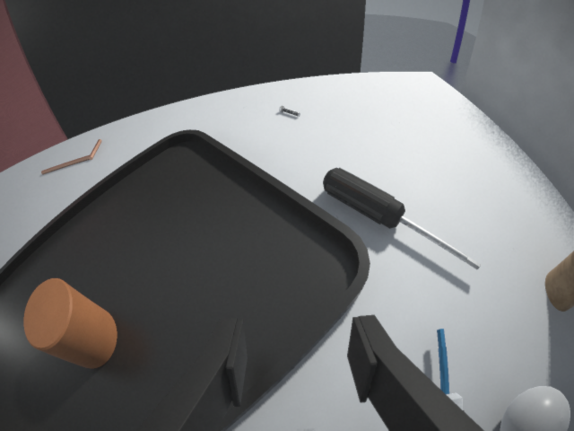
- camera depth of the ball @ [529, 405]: 2.8 inches
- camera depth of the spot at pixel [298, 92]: 11.4 inches
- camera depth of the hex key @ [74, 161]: 9.4 inches
